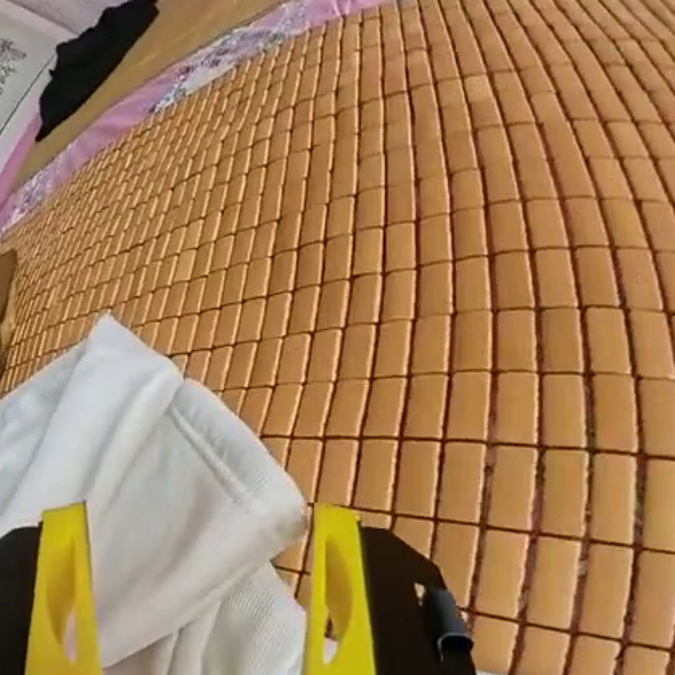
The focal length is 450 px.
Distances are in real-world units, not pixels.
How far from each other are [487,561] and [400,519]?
5.5cm

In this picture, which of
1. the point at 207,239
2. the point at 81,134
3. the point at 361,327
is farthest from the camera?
the point at 81,134

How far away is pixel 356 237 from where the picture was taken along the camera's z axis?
374 millimetres

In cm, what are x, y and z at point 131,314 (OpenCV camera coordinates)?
(-22.6, -3.5, 48.5)

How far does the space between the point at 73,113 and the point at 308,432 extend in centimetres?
139.9

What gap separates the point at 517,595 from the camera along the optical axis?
0.198m

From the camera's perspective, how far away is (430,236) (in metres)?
0.344

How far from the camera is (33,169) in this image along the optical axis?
1169 mm

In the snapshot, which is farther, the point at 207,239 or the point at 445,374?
the point at 207,239

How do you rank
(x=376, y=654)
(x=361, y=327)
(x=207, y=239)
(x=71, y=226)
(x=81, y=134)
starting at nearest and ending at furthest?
(x=376, y=654) → (x=361, y=327) → (x=207, y=239) → (x=71, y=226) → (x=81, y=134)

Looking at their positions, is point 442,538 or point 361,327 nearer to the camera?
point 442,538

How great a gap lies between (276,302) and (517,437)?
0.721 feet

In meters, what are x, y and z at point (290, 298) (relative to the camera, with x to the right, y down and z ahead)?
(-0.037, -0.032, 0.381)

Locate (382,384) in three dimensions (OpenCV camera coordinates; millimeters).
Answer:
(29, 29, 298)

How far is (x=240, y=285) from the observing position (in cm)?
41.5

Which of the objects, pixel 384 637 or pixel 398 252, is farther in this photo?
pixel 398 252

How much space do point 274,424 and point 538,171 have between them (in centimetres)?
27.0

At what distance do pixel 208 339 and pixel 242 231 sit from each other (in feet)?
0.396

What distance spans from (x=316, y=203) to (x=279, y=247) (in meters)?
0.052

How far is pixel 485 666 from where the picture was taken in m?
0.184

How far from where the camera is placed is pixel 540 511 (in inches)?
8.50

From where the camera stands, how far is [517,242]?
1.007 feet

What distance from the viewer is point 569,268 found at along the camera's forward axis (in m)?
0.283
